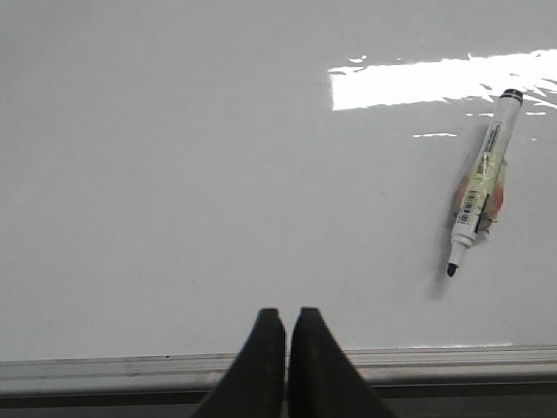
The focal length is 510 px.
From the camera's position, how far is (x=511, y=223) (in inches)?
13.17

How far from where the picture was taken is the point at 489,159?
33.6 cm

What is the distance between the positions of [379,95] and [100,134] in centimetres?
19.5

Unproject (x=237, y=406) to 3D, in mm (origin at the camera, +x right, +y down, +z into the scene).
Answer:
(-6, 29, 75)

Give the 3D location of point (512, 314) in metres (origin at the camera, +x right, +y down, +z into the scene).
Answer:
(0.146, 0.066, 0.318)

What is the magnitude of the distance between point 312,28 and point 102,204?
19.7 centimetres

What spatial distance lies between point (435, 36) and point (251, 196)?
0.185m

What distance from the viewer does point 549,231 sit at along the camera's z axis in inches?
13.11

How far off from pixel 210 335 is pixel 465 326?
157mm

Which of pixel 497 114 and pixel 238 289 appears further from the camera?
pixel 497 114

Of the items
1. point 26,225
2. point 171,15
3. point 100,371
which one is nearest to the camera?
point 100,371

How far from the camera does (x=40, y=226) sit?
33.3 cm

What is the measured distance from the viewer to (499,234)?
33.2 centimetres

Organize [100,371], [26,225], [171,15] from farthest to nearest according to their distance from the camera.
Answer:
[171,15] → [26,225] → [100,371]

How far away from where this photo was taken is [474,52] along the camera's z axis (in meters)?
0.373

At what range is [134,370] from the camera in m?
0.305

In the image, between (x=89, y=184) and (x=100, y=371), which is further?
(x=89, y=184)

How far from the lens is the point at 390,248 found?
326mm

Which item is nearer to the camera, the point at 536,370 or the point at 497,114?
the point at 536,370

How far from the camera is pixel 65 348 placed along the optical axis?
0.303 metres

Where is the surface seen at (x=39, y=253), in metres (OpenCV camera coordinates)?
(-0.150, 0.028, 0.327)

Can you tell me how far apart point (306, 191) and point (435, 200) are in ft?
0.282

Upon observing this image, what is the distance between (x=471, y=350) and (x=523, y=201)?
0.345 ft
